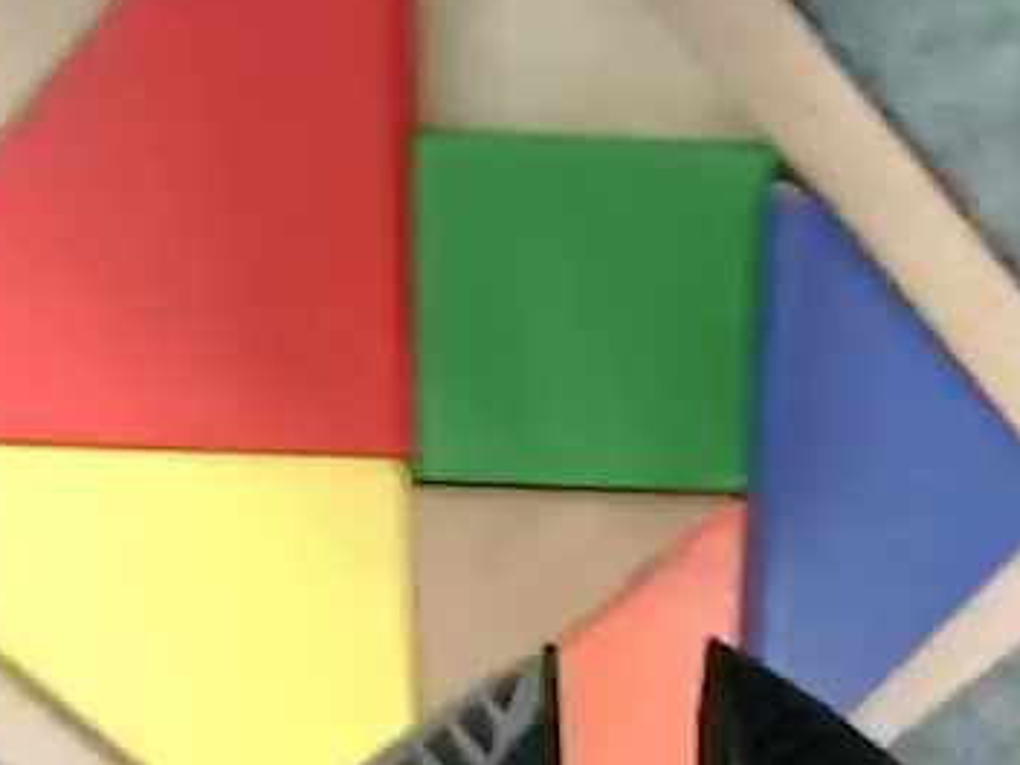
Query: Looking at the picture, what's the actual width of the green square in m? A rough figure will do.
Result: Around 0.03 meters
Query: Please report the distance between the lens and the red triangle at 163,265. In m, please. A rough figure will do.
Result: Around 0.13 meters
